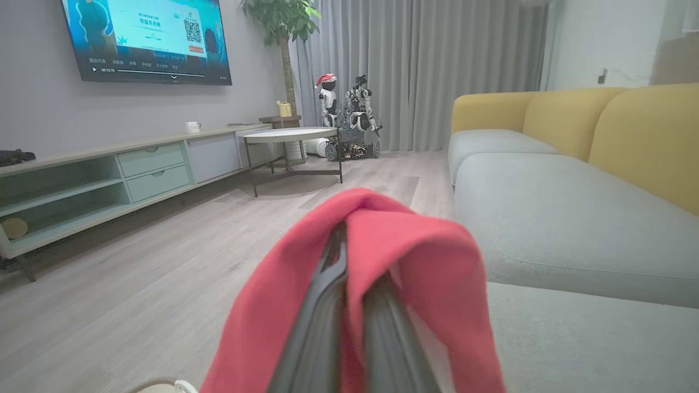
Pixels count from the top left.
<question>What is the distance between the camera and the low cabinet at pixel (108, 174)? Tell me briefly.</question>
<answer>The range from the camera to the low cabinet at pixel (108, 174) is 147.7 centimetres.</answer>
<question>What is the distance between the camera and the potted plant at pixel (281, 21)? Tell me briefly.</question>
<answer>The range from the camera to the potted plant at pixel (281, 21) is 282.3 centimetres.</answer>
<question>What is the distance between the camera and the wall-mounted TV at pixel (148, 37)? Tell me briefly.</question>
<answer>The range from the camera to the wall-mounted TV at pixel (148, 37) is 174.1 centimetres.</answer>
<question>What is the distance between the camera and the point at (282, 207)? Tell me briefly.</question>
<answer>The range from the camera to the point at (282, 207) is 183.5 centimetres.</answer>
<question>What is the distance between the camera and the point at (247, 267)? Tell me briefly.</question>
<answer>The range from the camera to the point at (247, 267) is 116.1 centimetres.</answer>
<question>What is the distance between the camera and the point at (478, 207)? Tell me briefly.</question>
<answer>The range from the camera to the point at (478, 207) is 79.6 centimetres.</answer>
